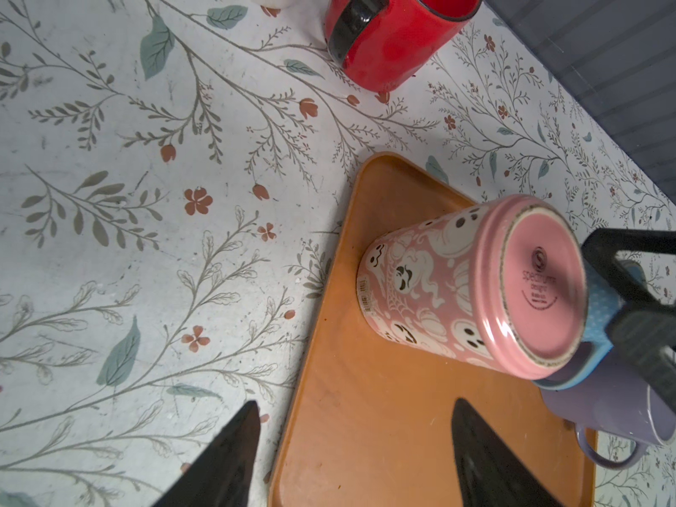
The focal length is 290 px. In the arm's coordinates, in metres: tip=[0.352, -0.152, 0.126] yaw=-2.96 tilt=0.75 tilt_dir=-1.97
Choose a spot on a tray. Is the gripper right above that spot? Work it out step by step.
Tray: at (367, 444)
Where the gripper would land: (276, 357)
Offset right in the picture ≈ 0.070 m
Offset up in the picture ≈ -0.065 m
Picture right, in the arm's axes = (cos(yaw), sin(yaw)) = (cos(-2.96), sin(-2.96)) = (-0.984, -0.181)
Picture up, in the arm's axes = (-sin(yaw), cos(yaw)) = (0.181, -0.984)
Move = offset right × picture right + offset up × picture up = 0.070 × (-0.984, -0.181) + (-0.065) × (0.181, -0.984) = (-0.081, 0.051) m
New position = tip + move = (0.352, -0.152) + (-0.081, 0.051) = (0.271, -0.101) m
Distance to move = √((-0.081)² + 0.051²) = 0.096 m
Lined up (within 0.02 m)? 0.096 ≥ 0.02, so no
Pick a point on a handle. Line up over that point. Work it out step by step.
Handle: at (339, 43)
Where the gripper would land: (276, 357)
Offset right in the picture ≈ 0.019 m
Offset up in the picture ≈ 0.181 m
Picture right, in the arm's axes = (cos(yaw), sin(yaw)) = (cos(-2.96), sin(-2.96)) = (-0.984, -0.181)
Picture up, in the arm's axes = (-sin(yaw), cos(yaw)) = (0.181, -0.984)
Move = offset right × picture right + offset up × picture up = 0.019 × (-0.984, -0.181) + 0.181 × (0.181, -0.984) = (0.014, -0.182) m
New position = tip + move = (0.352, -0.152) + (0.014, -0.182) = (0.366, -0.334) m
Distance to move = √(0.014² + (-0.182)²) = 0.183 m
Already lined up (within 0.02 m)? 0.183 ≥ 0.02, so no
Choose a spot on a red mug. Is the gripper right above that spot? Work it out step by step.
Red mug: at (384, 36)
Where the gripper would land: (276, 357)
Offset right in the picture ≈ 0.052 m
Offset up in the picture ≈ 0.200 m
Picture right, in the arm's axes = (cos(yaw), sin(yaw)) = (cos(-2.96), sin(-2.96)) = (-0.984, -0.181)
Picture up, in the arm's axes = (-sin(yaw), cos(yaw)) = (0.181, -0.984)
Move = offset right × picture right + offset up × picture up = 0.052 × (-0.984, -0.181) + 0.200 × (0.181, -0.984) = (-0.015, -0.206) m
New position = tip + move = (0.352, -0.152) + (-0.015, -0.206) = (0.337, -0.358) m
Distance to move = √((-0.015)² + (-0.206)²) = 0.207 m
Lined up (within 0.02 m)? 0.207 ≥ 0.02, so no
